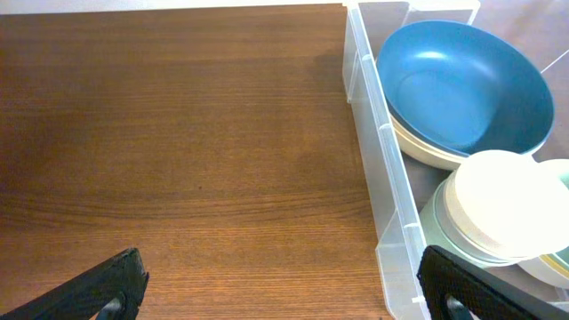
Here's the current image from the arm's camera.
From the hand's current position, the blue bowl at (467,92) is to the right.
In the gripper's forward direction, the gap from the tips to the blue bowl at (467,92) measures 31.5 cm.
